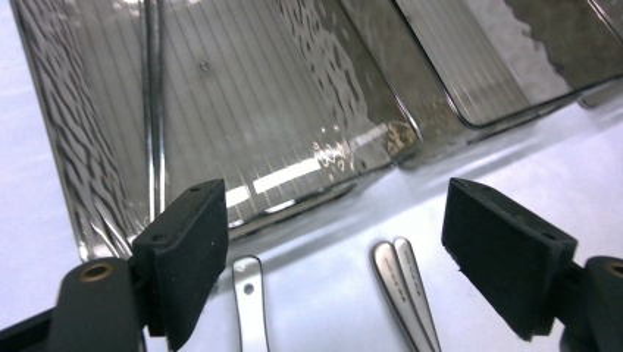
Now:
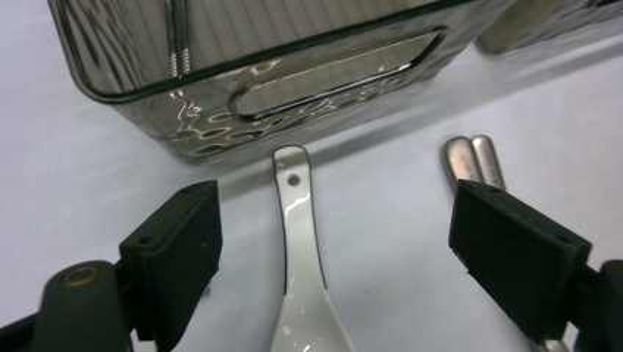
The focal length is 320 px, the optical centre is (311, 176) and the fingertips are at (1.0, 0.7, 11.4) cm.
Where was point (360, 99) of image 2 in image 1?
[304, 211]
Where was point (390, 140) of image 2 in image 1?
[328, 246]
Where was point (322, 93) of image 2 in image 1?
[273, 209]
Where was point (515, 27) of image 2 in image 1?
[427, 150]
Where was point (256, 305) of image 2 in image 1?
out of view
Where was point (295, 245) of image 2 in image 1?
[248, 342]
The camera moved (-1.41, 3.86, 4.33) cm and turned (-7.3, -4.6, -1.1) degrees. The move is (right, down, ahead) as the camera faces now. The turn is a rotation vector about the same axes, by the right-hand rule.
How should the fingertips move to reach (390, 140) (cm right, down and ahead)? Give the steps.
In image 1: (328, 246)
Lens distortion: small
Without the rotation = (328, 246) rotated by (7.3, 4.6, 1.1) degrees = (352, 205)
Shift in y = 205 - 140 = 65 px
Pixels from centre = 205 - 176 = 29 px
Depth = (focal length · move down - pixels from centre · move ahead) / shift = (320 · 3.86 - 29 · 4.33) / 65 = (1235.2 - 125.57) / 65 = 1109.63 / 65 = 17.1 cm
Right of the camera = (x - centre x) · depth / focal length = (390 - 311) · 17.1 / 320 = 4.2 cm
Down from the camera = (y - centre y) · depth / focal length = (140 - 176) · 17.1 / 320 = -1.9 cm
From the fingertips = (right, down, depth) - fingertips = (4.2, -1.9, 17.1) - (1.0, 0.7, 11.4) = (3.2, -2.6, 5.7) cm
Would the fingertips close on that exact spot? no
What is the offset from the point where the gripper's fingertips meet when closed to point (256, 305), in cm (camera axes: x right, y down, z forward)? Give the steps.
In image 1: out of view, so can't triangulate
Depth ≈ 14.5 cm
Right of the camera = (x - centre x) · depth / focal length = (256 - 311) · 14.5 / 320 = -2.5 cm
Down from the camera = (y - centre y) · depth / focal length = (305 - 176) · 14.5 / 320 = 5.8 cm
From the fingertips = (right, down, depth) - fingertips = (-2.5, 5.8, 14.5) - (1.0, 0.7, 11.4) = (-3.5, 5.1, 3.1) cm
Would the fingertips close on that exact spot? no
